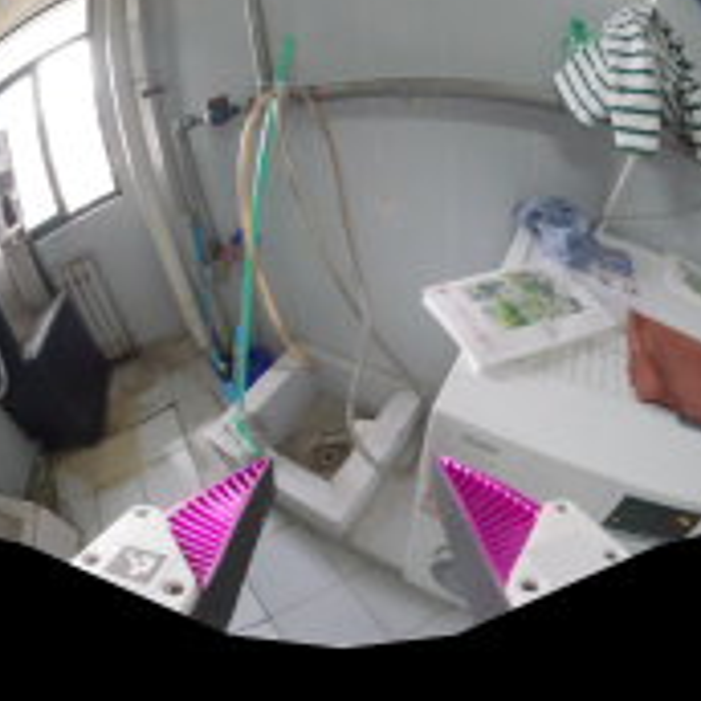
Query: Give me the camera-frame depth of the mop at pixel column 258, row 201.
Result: About 86.5 centimetres.
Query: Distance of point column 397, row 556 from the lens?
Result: About 95.9 centimetres.
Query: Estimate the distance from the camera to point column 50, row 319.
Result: About 127.4 centimetres.
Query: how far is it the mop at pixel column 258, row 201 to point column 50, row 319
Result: About 132.2 centimetres.
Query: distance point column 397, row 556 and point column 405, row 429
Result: About 42.5 centimetres.
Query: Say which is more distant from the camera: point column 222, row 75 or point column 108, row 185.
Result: Point column 108, row 185.
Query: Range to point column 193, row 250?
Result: About 155.7 centimetres.
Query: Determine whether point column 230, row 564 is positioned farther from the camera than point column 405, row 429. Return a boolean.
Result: False
